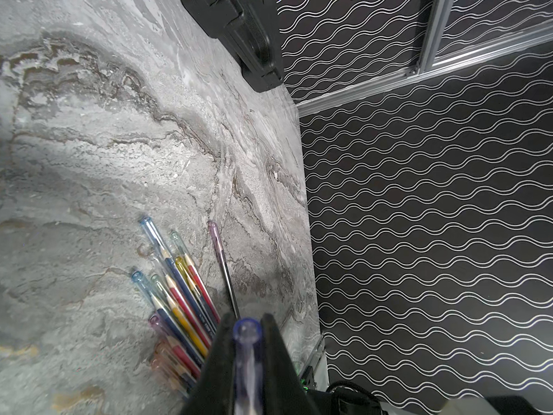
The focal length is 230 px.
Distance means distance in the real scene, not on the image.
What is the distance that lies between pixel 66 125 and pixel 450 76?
95.6 cm

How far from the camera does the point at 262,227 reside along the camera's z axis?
41.9 cm

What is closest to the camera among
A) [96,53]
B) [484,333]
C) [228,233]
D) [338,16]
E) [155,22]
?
[96,53]

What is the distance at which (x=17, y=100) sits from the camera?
113mm

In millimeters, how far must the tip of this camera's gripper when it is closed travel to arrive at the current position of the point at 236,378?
20

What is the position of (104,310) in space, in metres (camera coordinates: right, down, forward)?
(-0.119, 0.066, 0.150)

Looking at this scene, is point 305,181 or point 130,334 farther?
point 305,181

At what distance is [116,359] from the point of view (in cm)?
15.5

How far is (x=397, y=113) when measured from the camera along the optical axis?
2.580ft

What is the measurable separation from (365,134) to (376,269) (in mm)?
407

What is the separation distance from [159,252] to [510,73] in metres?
0.973

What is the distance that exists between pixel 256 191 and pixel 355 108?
23.99 inches

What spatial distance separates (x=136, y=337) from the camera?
6.76 inches

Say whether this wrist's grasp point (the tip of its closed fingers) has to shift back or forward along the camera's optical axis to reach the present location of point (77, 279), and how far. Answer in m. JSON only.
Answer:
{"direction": "forward", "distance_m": 0.038}

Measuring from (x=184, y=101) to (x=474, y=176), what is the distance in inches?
30.08

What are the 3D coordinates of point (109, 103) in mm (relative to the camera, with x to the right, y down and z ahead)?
(-132, -77, 166)

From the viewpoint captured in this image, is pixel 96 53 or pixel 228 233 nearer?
pixel 96 53

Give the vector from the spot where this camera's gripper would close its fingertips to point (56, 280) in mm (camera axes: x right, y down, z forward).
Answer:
(-119, -5, 28)

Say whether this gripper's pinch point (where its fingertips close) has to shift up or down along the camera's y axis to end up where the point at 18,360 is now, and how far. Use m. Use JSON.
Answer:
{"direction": "down", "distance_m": 0.028}

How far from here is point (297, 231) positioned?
62.9 centimetres

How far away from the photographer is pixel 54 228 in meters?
0.126

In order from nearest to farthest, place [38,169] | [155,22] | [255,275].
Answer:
[38,169]
[155,22]
[255,275]

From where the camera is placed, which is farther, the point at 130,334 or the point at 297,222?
the point at 297,222

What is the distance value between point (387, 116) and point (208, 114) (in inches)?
27.19

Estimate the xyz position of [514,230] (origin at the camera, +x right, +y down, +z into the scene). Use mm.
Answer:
(570, 51, 639)

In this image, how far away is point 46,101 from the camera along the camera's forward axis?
126 millimetres

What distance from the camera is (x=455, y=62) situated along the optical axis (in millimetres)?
736
